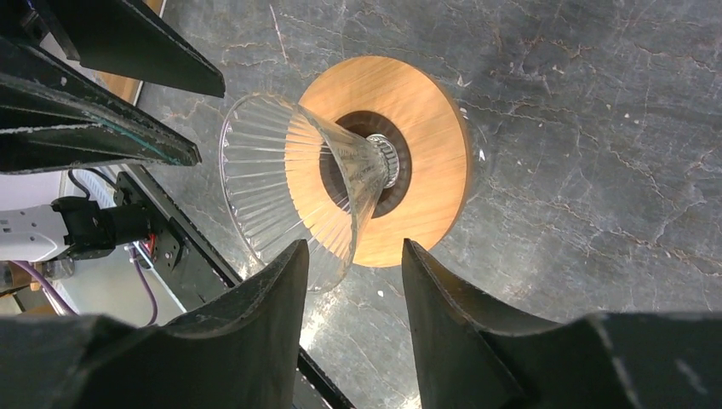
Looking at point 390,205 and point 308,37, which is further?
point 308,37

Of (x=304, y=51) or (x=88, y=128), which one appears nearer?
(x=88, y=128)

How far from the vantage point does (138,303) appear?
2.285 feet

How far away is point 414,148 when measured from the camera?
192mm

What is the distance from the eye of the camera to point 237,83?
1.507 feet

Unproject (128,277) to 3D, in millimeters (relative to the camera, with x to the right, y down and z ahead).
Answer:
(-443, 138, 699)

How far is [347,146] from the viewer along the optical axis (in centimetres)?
16.1

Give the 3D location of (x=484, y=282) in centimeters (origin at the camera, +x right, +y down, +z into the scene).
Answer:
(11.3, 7.0, 33.3)

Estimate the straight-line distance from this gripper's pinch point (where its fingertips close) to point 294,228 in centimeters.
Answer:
9.2

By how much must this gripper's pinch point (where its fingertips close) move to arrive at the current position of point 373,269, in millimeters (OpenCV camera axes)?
(17, 52, 246)

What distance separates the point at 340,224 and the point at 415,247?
0.325 feet

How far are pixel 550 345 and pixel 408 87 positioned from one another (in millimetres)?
166

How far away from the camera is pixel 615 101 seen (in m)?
0.259

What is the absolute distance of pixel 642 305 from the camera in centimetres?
27.1

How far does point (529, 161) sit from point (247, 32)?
1.145 ft

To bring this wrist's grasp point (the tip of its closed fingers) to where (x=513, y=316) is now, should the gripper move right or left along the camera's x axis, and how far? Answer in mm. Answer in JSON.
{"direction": "right", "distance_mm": 33}

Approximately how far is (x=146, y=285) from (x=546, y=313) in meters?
0.628

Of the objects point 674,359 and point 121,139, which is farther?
point 121,139

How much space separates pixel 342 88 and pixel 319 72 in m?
0.198

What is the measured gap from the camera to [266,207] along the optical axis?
0.734 ft

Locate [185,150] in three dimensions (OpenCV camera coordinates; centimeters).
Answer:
(-7.5, -2.4, 15.7)

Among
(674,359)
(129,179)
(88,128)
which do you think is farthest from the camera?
(129,179)

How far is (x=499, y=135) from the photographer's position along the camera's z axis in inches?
11.99

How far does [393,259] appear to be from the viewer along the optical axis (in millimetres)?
210

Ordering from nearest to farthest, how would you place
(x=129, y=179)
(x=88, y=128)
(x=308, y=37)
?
1. (x=88, y=128)
2. (x=308, y=37)
3. (x=129, y=179)

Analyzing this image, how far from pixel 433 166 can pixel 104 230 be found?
1.805ft

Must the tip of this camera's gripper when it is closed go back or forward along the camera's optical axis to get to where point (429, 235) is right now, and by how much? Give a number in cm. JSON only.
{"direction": "forward", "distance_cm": 4.7}
